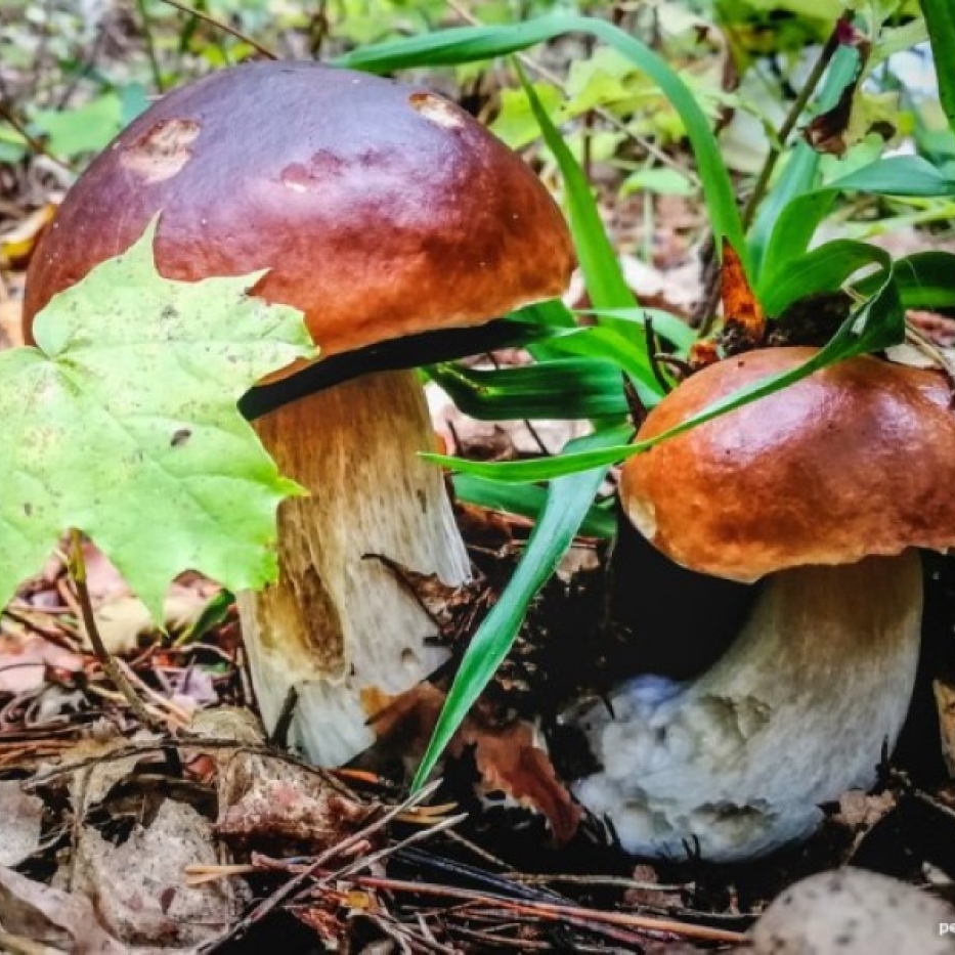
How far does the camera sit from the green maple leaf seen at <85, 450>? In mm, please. ~249 mm.
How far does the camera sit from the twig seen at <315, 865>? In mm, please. ~276 mm.
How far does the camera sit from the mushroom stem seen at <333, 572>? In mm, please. ~321 mm.
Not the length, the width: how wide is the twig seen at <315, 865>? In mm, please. ~2 mm.
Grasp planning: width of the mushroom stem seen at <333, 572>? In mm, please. ~43 mm.
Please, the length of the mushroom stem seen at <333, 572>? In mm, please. ~89 mm.
